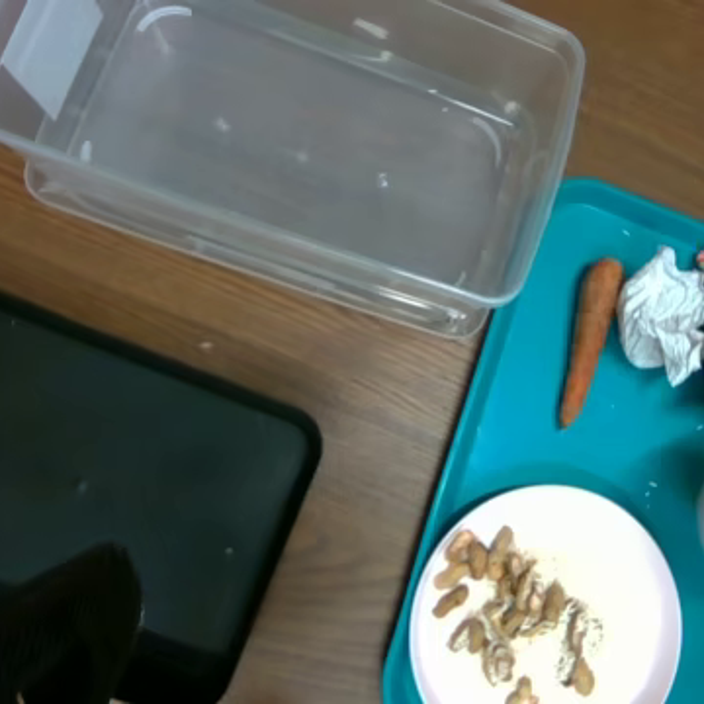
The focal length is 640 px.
<question>Tell me whether the jaws would still fall short of the orange carrot at x=605, y=276 once pushed 70cm along their axis.</question>
<answer>No</answer>
<question>Align with the orange carrot at x=605, y=276: left or right?</question>
<answer>Right</answer>
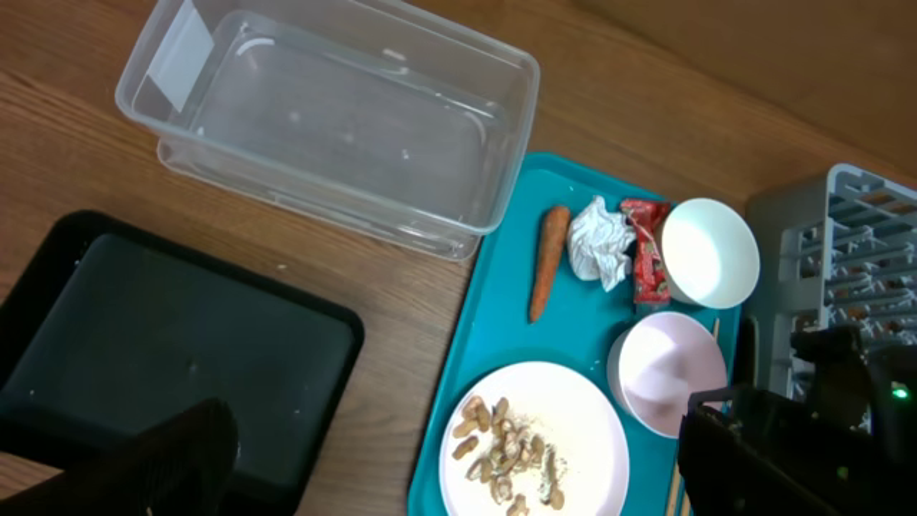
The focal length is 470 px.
<question>Tell me whether the jaws would still fall short of the orange carrot at x=555, y=222 once pushed 27cm along their axis.</question>
<answer>Yes</answer>
<question>Align with the orange carrot at x=555, y=222: left or right?</question>
<answer>Right</answer>
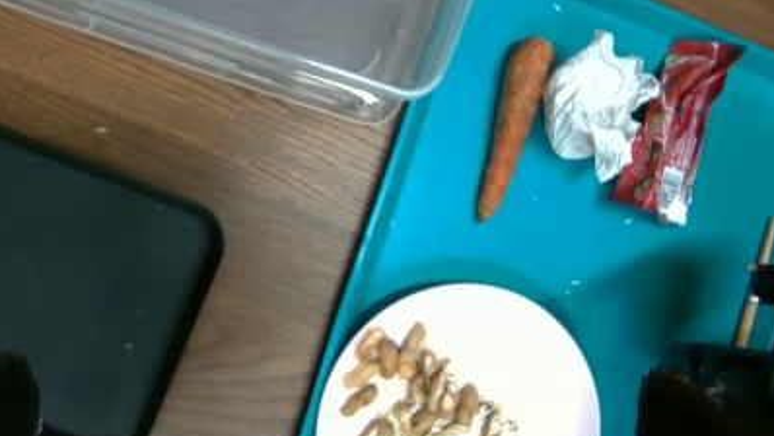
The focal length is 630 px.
<question>Tell me whether the jaws would still fall short of the red wrapper at x=656, y=180 once pushed 40cm along their axis.</question>
<answer>No</answer>
<question>Align with the orange carrot at x=529, y=63: left or right?</question>
<answer>Right</answer>
